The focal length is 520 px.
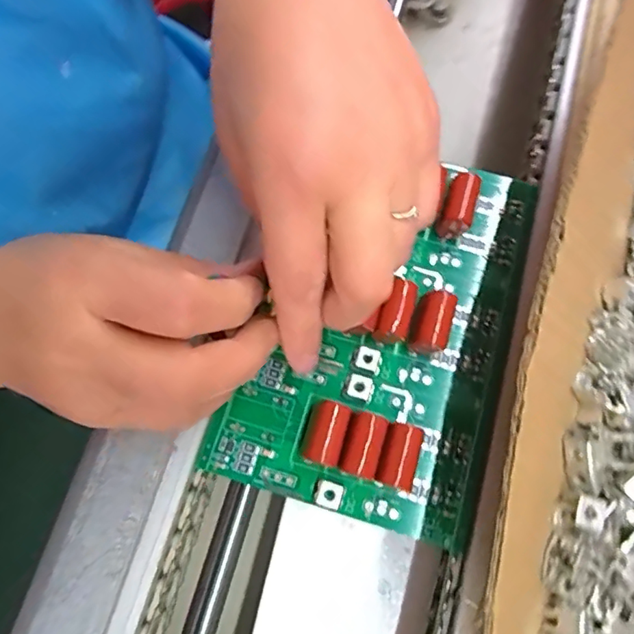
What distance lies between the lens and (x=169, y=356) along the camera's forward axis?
0.550ft

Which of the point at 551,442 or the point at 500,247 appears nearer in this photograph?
the point at 551,442

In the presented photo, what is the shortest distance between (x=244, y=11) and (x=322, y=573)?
0.256 meters

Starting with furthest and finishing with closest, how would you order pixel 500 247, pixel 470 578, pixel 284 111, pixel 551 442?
pixel 500 247
pixel 470 578
pixel 551 442
pixel 284 111

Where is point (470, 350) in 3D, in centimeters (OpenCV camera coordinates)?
(7.3, 1.6, 25.0)

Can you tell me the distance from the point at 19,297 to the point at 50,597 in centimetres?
12.4

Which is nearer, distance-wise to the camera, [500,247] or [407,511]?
[407,511]

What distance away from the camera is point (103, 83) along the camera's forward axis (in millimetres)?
246

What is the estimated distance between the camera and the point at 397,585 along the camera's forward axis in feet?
0.875

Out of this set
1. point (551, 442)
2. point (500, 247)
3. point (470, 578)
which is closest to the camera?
point (551, 442)

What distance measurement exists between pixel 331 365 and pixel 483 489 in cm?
8.6

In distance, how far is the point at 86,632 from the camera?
0.688 feet

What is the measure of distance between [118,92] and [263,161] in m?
0.136

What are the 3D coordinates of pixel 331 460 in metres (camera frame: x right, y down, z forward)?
(0.006, 0.060, 0.220)

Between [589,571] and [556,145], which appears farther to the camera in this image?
[556,145]

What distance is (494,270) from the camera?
0.865ft

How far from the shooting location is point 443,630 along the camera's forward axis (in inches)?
8.60

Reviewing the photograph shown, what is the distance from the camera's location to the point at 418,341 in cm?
23.9

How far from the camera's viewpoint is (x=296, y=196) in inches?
6.31

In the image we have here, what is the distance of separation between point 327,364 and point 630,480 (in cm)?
12.8

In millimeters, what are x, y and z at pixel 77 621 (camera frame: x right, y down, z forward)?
(-96, 122, 210)

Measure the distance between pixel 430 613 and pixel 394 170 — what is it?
0.674ft

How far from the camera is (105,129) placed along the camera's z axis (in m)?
0.259
